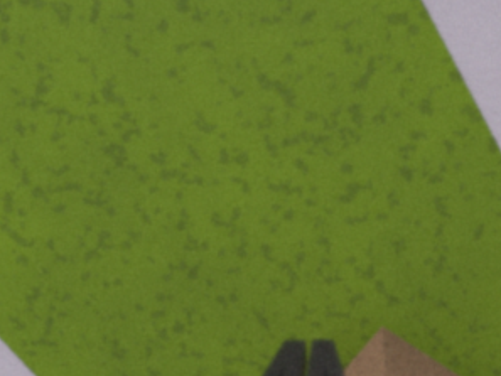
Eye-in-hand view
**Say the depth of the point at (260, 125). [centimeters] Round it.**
19 cm

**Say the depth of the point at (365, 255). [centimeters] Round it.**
20 cm

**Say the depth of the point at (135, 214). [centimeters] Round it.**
21 cm

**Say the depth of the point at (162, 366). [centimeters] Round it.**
24 cm

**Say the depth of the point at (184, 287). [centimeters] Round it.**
22 cm

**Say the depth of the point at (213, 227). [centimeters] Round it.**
21 cm

